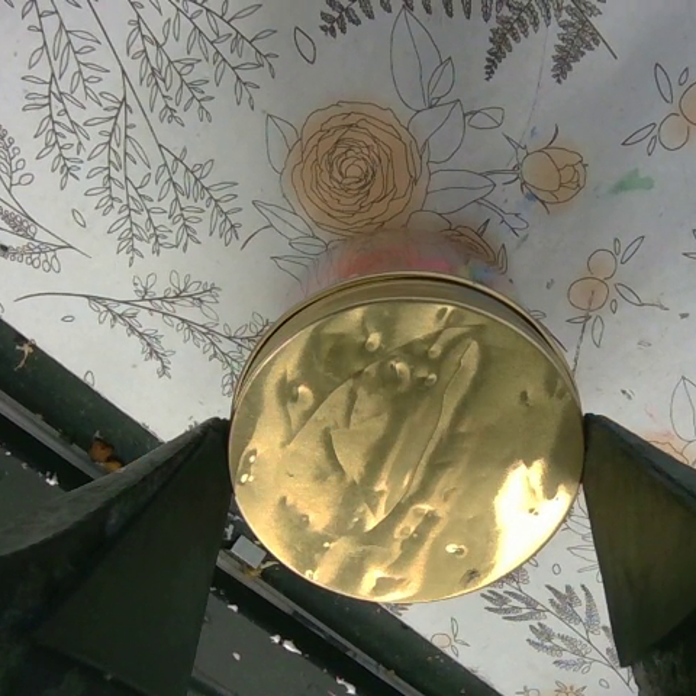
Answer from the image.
Identify the one closer to the camera: the gold tin or the floral cloth.
a) the gold tin b) the floral cloth
a
I need the width of the gold tin.
a) 3 inches b) 9 inches c) 5 inches d) 15 inches
a
